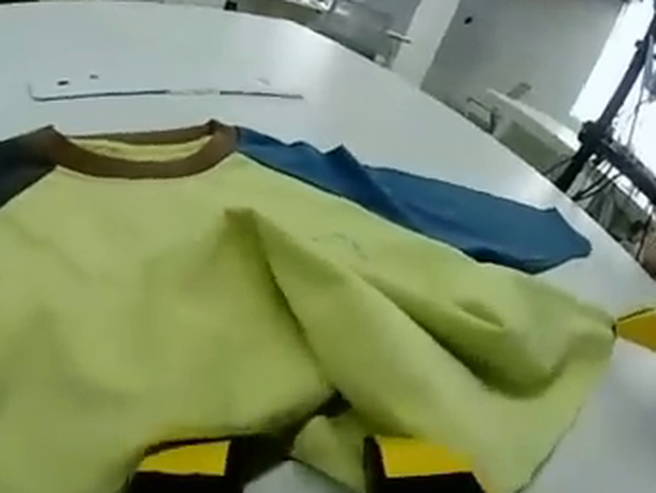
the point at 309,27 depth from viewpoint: 246.8cm.
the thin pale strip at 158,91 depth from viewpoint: 31.1cm.
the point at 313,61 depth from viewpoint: 61.1cm.
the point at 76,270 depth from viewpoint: 13.8cm.
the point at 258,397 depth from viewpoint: 12.0cm.
